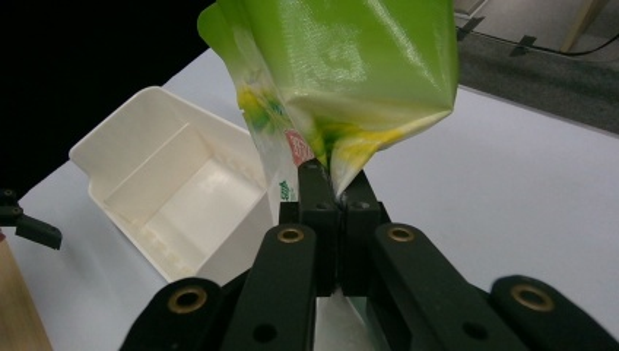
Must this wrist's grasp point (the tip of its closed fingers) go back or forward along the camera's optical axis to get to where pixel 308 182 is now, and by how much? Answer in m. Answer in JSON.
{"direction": "back", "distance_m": 0.019}

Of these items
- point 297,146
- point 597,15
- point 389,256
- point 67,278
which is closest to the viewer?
point 389,256

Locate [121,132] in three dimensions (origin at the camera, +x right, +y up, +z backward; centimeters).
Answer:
(-22.1, 5.0, -37.3)

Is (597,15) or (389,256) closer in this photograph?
(389,256)

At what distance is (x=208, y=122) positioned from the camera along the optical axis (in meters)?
0.345

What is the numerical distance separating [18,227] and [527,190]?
0.474m

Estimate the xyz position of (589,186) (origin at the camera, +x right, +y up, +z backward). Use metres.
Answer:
(0.247, -0.010, -0.278)

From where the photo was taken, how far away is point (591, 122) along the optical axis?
1029 millimetres

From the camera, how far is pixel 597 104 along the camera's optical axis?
1.057 metres

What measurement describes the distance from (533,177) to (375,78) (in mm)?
283

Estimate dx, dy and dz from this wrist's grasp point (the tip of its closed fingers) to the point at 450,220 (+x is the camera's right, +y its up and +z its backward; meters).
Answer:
(0.123, -0.035, -0.182)

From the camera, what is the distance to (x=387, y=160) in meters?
0.350

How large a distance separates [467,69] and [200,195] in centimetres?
128.8

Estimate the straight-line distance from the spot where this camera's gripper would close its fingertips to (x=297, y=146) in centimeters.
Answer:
2.2

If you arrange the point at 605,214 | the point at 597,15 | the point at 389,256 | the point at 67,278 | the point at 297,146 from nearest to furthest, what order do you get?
the point at 389,256 < the point at 297,146 < the point at 605,214 < the point at 67,278 < the point at 597,15

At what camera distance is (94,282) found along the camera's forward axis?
1.159ft

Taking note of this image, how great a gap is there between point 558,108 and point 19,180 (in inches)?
71.46

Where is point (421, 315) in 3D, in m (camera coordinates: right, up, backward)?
(0.018, -0.023, -0.052)

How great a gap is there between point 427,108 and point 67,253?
0.457 m

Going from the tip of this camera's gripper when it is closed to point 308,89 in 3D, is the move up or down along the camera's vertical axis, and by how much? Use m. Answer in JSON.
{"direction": "up", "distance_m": 0.031}

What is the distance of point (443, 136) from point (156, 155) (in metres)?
0.317

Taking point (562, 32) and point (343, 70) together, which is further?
point (562, 32)

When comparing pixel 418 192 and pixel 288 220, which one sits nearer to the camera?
pixel 288 220

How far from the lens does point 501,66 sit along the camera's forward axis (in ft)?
4.144

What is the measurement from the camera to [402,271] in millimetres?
61

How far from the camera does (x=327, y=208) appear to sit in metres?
0.081

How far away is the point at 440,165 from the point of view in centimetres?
32.9
